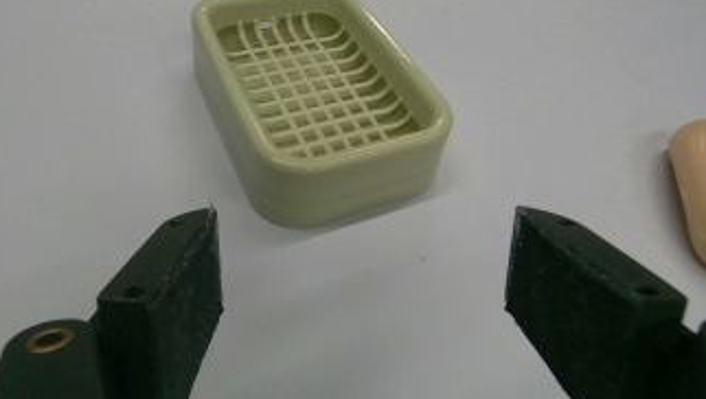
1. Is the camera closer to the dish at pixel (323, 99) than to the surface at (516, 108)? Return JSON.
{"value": true}
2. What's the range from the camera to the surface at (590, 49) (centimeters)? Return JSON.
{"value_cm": 30.7}
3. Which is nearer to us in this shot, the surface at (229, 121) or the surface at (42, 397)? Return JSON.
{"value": "surface at (42, 397)"}
